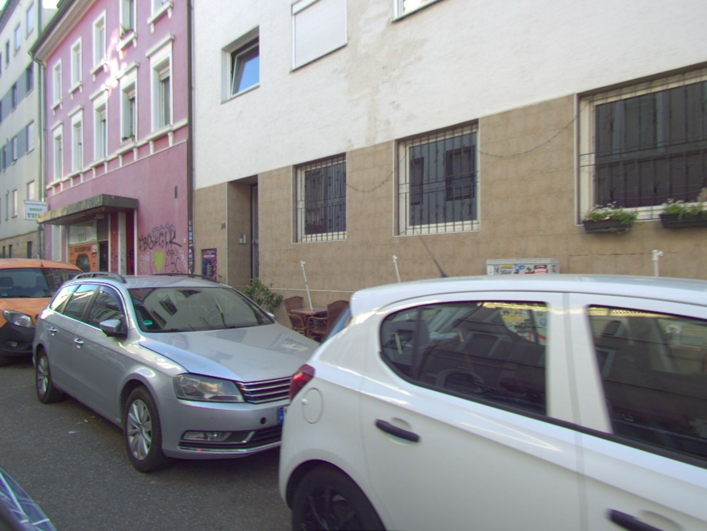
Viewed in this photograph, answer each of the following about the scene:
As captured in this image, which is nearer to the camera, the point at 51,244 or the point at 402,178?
the point at 402,178

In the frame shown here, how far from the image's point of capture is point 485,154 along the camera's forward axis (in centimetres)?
574

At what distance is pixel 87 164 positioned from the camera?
16.1 meters

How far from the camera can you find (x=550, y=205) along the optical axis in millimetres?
5226

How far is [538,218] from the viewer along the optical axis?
534 centimetres

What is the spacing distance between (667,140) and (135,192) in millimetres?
13221

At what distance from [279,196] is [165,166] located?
4.85 m

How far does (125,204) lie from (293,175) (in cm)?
689

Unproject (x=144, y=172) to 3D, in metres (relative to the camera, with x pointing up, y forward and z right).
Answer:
(2.58, 12.62, -6.00)

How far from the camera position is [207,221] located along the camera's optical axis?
10375mm

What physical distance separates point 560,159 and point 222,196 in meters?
7.24

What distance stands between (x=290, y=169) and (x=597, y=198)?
5.33m

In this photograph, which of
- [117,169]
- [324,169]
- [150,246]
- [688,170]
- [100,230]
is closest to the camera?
[324,169]

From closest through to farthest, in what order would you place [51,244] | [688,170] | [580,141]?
[580,141], [688,170], [51,244]

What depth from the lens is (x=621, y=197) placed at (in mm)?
4831

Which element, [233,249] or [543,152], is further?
[233,249]

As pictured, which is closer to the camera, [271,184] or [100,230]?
[271,184]

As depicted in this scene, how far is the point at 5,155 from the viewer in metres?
26.0

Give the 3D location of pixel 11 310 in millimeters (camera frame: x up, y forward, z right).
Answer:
(-697, 6999, -5422)

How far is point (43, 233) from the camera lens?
20.0 meters

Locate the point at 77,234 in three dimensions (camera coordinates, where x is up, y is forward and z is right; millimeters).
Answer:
(1129, 16754, -10467)

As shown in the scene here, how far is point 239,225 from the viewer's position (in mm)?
10078

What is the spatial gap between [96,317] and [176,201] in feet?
24.6
